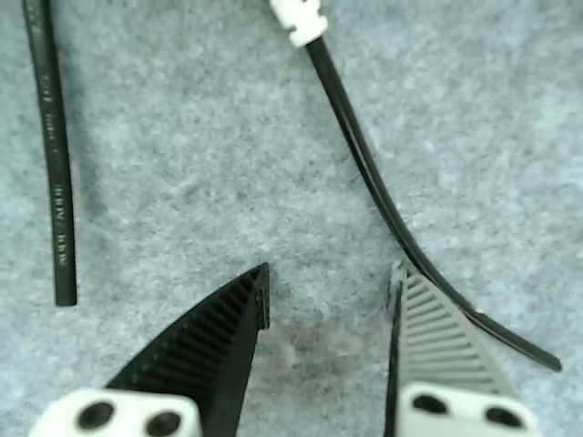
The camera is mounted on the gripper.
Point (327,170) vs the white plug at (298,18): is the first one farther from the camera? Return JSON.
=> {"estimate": true}
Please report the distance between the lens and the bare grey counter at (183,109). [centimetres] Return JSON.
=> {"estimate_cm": 10.3}
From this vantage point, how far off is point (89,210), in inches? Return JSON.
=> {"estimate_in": 4.5}
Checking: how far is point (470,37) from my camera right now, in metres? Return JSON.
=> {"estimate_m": 0.094}
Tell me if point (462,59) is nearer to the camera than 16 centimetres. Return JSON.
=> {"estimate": true}
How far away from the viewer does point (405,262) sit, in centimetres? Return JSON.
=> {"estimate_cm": 12.0}
